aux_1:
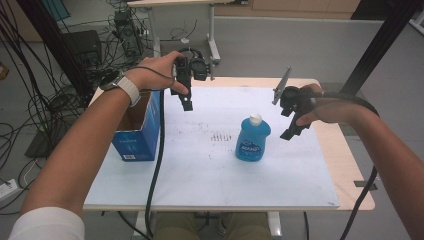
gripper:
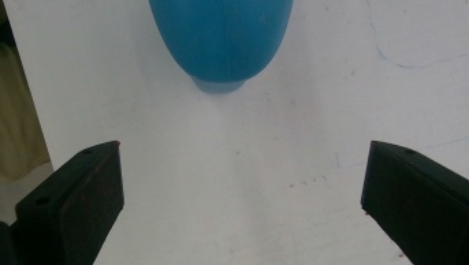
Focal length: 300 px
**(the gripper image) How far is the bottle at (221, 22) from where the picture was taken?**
95mm.

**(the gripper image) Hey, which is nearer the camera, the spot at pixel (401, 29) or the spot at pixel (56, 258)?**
The spot at pixel (56, 258).

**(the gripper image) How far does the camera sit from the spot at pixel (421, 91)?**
273mm.

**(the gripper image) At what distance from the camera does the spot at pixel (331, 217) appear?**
278mm.

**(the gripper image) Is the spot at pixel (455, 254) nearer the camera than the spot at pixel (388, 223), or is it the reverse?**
The spot at pixel (455, 254).

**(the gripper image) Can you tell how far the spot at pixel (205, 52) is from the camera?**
102mm.

